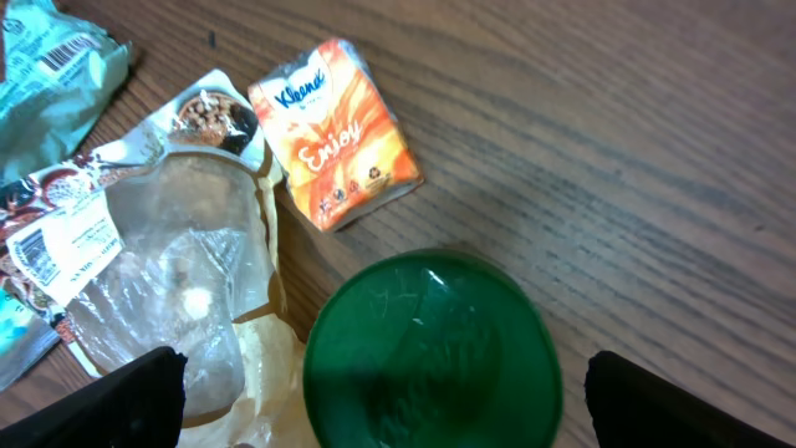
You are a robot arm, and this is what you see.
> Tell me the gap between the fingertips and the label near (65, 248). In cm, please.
about 16.0 centimeters
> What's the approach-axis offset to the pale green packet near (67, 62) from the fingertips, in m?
about 0.146 meters
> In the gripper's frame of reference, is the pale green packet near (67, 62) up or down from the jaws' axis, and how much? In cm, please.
up 6.0 centimeters
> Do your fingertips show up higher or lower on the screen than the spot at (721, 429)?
higher
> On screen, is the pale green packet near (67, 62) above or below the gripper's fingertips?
above
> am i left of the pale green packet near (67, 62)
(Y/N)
N
